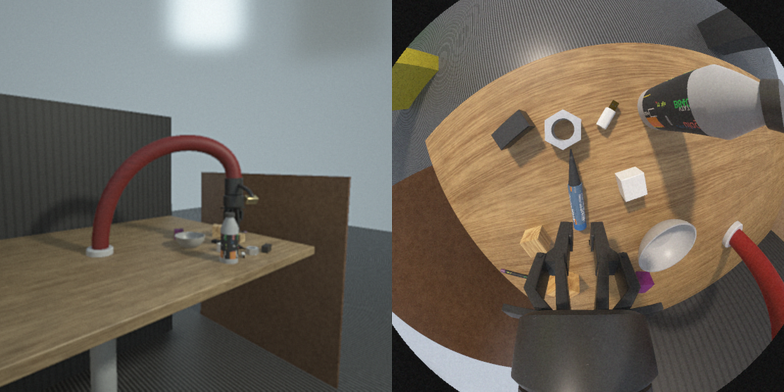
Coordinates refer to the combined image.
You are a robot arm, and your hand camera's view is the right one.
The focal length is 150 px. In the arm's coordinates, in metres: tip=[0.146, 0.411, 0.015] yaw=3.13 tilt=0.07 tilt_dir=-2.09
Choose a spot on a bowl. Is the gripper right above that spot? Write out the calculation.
Bowl: at (665, 244)
Going straight down, the gripper lands at: (580, 208)
Error right in the picture ≈ 0.167 m
Error up in the picture ≈ -0.096 m
Picture right, in the arm's axes = (cos(yaw), sin(yaw)) = (cos(3.13), sin(3.13)) = (-1.000, 0.012)
Picture up, in the arm's axes = (-sin(yaw), cos(yaw)) = (-0.012, -1.000)
Move = error right × picture right + error up × picture up = 0.167 × (-1.000, 0.012) + (-0.096) × (-0.012, -1.000) = (-0.166, 0.098) m
New position = tip + move = (0.146, 0.411) + (-0.166, 0.098) = (-0.020, 0.509) m
Length of the move = √((-0.166)² + 0.098²) = 0.193 m
Lined up (within 0.02 m)? 0.193 ≥ 0.02, so no
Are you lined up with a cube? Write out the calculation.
Cube: at (535, 241)
Going straight down, the gripper lands at: (580, 208)
Error right in the picture ≈ -0.062 m
Error up in the picture ≈ -0.045 m
Picture right, in the arm's axes = (cos(yaw), sin(yaw)) = (cos(3.13), sin(3.13)) = (-1.000, 0.012)
Picture up, in the arm's axes = (-sin(yaw), cos(yaw)) = (-0.012, -1.000)
Move = error right × picture right + error up × picture up = -0.062 × (-1.000, 0.012) + (-0.045) × (-0.012, -1.000) = (0.063, 0.044) m
New position = tip + move = (0.146, 0.411) + (0.063, 0.044) = (0.209, 0.455) m
Length of the move = √(0.063² + 0.044²) = 0.077 m
Lined up (within 0.02 m)? 0.077 ≥ 0.02, so no
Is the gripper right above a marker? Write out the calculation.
Marker: at (576, 196)
Going straight down, the gripper lands at: (580, 208)
Error right in the picture ≈ -0.004 m
Error up in the picture ≈ 0.017 m
Picture right, in the arm's axes = (cos(yaw), sin(yaw)) = (cos(3.13), sin(3.13)) = (-1.000, 0.012)
Picture up, in the arm's axes = (-sin(yaw), cos(yaw)) = (-0.012, -1.000)
Move = error right × picture right + error up × picture up = -0.004 × (-1.000, 0.012) + 0.017 × (-0.012, -1.000) = (0.004, -0.017) m
New position = tip + move = (0.146, 0.411) + (0.004, -0.017) = (0.150, 0.394) m
Length of the move = √(0.004² + (-0.017)²) = 0.017 m
Lined up (within 0.02 m)? 0.017 < 0.02, so yes
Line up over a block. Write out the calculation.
Block: at (631, 183)
Going straight down, the gripper lands at: (580, 208)
Error right in the picture ≈ 0.059 m
Error up in the picture ≈ 0.038 m
Picture right, in the arm's axes = (cos(yaw), sin(yaw)) = (cos(3.13), sin(3.13)) = (-1.000, 0.012)
Picture up, in the arm's axes = (-sin(yaw), cos(yaw)) = (-0.012, -1.000)
Move = error right × picture right + error up × picture up = 0.059 × (-1.000, 0.012) + 0.038 × (-0.012, -1.000) = (-0.059, -0.037) m
New position = tip + move = (0.146, 0.411) + (-0.059, -0.037) = (0.087, 0.374) m
Length of the move = √((-0.059)² + (-0.037)²) = 0.070 m
Already lined up (within 0.02 m)? 0.070 ≥ 0.02, so no
